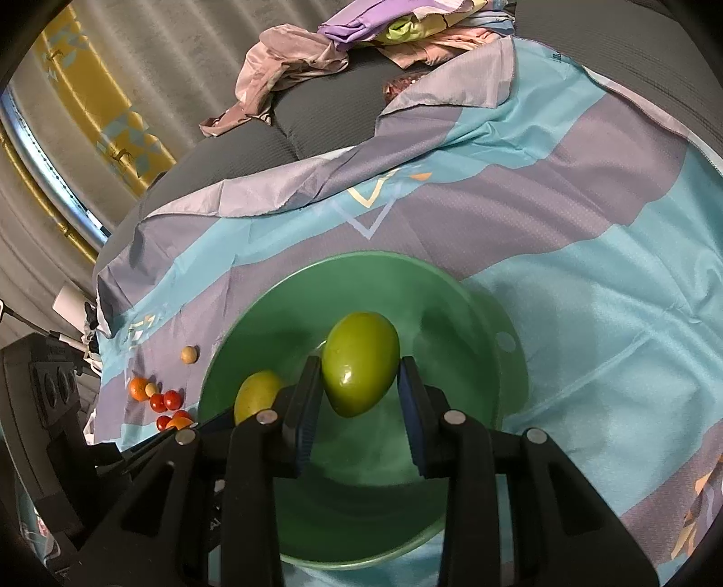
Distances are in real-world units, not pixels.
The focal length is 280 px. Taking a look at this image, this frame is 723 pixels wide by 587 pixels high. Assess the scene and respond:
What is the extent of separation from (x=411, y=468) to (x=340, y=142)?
52.4 centimetres

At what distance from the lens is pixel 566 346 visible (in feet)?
0.55

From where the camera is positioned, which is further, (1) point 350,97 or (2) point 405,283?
(1) point 350,97

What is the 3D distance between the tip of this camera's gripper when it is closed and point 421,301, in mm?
80

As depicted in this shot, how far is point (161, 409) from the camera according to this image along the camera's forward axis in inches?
11.82

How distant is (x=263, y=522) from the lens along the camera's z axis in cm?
4.0

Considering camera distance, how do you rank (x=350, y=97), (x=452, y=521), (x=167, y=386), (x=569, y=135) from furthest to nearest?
(x=350, y=97) > (x=167, y=386) > (x=569, y=135) > (x=452, y=521)

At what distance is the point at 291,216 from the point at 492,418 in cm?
40.4

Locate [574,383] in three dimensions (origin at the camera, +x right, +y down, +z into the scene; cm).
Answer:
(15.1, 6.3, 14.9)

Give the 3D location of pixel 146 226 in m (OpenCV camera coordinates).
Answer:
(-0.512, -0.164, 0.495)

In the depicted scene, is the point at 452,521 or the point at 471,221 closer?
the point at 452,521

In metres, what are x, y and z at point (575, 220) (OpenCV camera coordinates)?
(0.226, -0.081, 0.224)

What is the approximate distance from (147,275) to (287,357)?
0.59 metres

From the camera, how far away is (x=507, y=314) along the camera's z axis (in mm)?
205

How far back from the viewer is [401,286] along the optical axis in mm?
196

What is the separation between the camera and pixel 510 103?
13.16 inches

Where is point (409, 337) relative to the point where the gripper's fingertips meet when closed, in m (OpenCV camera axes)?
(0.036, -0.004, 0.088)

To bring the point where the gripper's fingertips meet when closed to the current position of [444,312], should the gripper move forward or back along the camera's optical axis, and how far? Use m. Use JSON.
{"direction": "forward", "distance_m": 0.043}

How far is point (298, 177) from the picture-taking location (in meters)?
0.44

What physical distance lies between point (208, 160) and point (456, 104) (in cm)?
50.8

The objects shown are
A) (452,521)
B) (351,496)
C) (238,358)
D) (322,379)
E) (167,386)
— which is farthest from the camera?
(167,386)

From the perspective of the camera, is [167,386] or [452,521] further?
[167,386]

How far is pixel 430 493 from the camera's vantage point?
139mm

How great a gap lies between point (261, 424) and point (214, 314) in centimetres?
32.3

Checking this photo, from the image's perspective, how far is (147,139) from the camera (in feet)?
2.22

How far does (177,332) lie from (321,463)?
32.9 cm

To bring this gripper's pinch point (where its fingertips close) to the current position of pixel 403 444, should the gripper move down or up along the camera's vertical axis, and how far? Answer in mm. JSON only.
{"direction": "down", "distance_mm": 69}
